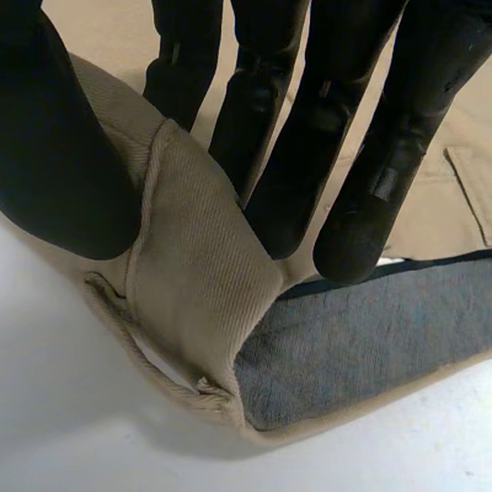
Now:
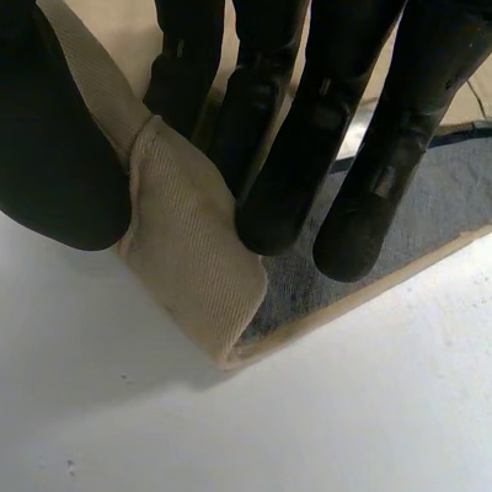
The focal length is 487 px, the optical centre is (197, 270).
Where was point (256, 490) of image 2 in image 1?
out of view
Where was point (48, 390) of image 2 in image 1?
[61, 450]
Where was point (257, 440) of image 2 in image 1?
out of view
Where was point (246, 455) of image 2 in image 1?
out of view
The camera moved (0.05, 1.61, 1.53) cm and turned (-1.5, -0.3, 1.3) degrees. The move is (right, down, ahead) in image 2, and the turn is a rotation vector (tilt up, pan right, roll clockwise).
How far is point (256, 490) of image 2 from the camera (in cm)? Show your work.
In image 1: out of view, so can't triangulate
Estimated depth: about 11.6 cm
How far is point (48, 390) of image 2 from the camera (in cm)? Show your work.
In image 1: (61, 450)
Lens distortion: small
Corrected for the turn = (61, 450) rotated by (1.5, 0.3, -1.3) degrees = (69, 438)
Shift in y = 438 - 390 = 48 px
Pixels from centre = 438 - 270 = 168 px
Depth = (focal length * move down - pixels from centre * move ahead) / shift = (487 * 1.61 - 168 * 1.53) / 48 = (784.07 - 257.04) / 48 = 527.03 / 48 = 11.0 cm
